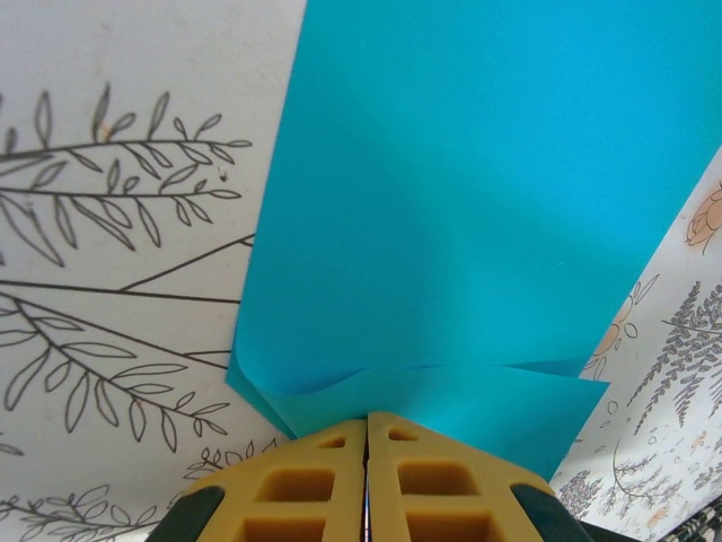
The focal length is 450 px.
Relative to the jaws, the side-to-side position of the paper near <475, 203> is 0.02 meters right.
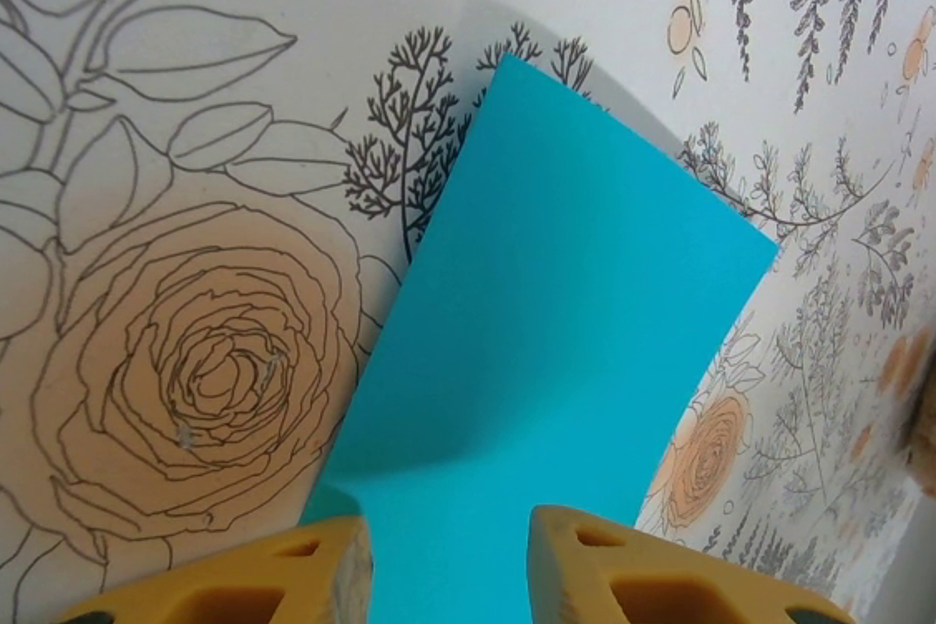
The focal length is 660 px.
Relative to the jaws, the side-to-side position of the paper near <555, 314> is 0.02 meters right.
